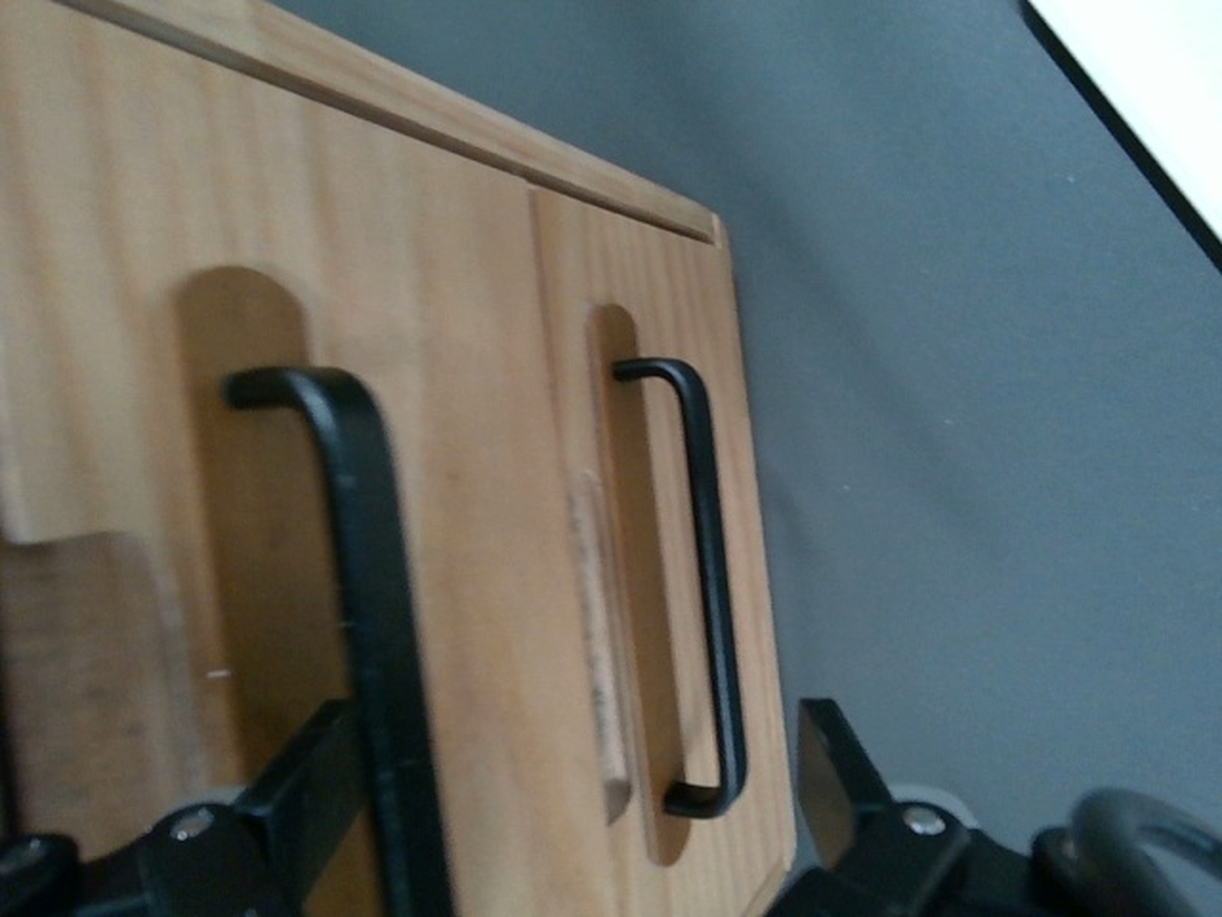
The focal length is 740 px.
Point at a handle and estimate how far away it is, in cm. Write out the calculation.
Position in the image: (337, 405)
Opposite edges: (291, 368), (446, 866)
Size in the image = √((446 - 291)² + (866 - 368)²) = 522 px
Real size ≈ 9.9 cm
Depth = focal length · real size / size in the image = 740 · 9.9 / 522 = 14.0 cm
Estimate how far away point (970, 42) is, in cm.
30.6
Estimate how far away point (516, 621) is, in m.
0.21
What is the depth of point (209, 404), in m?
0.14
